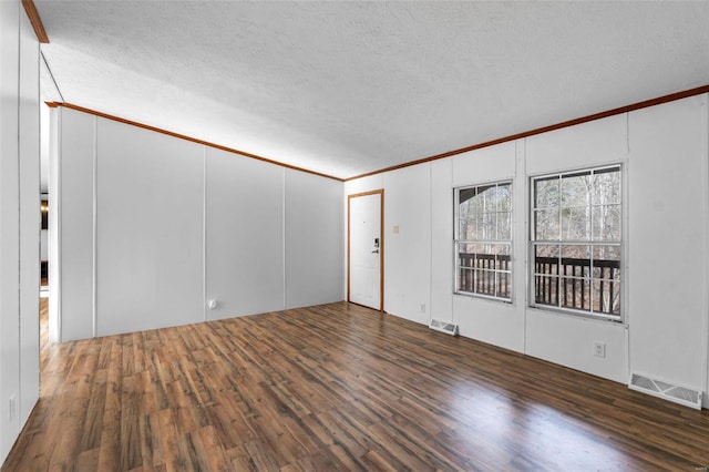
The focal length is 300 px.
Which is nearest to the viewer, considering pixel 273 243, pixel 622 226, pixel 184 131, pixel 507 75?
pixel 507 75

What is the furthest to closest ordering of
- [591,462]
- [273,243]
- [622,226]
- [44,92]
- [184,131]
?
[273,243], [184,131], [44,92], [622,226], [591,462]

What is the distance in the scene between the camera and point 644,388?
103 inches

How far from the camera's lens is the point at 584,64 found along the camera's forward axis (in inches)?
86.0

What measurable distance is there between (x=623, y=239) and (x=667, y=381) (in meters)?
1.24

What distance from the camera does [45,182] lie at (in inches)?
327

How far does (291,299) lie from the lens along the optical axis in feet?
18.4

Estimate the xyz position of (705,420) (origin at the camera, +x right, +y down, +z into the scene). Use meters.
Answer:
(2.57, 1.35, 2.21)

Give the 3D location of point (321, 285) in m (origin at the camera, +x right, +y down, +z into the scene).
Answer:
(-0.65, 0.99, 6.03)

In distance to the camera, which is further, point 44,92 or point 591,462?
point 44,92

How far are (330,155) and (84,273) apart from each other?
3.65 metres

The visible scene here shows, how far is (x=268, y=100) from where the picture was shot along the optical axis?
3098mm

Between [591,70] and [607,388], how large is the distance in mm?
2677

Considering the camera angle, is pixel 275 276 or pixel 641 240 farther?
pixel 275 276

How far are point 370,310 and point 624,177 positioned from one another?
13.1 ft

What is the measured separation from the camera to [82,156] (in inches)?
152

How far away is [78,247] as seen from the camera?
380 cm

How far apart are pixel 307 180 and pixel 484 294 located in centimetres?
372

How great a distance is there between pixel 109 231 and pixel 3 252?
2690 mm

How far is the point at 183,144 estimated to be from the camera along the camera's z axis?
4.55 metres

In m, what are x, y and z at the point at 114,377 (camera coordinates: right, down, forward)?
(-2.26, 1.33, 2.84)

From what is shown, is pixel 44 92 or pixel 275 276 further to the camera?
pixel 275 276

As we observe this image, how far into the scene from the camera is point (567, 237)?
127 inches
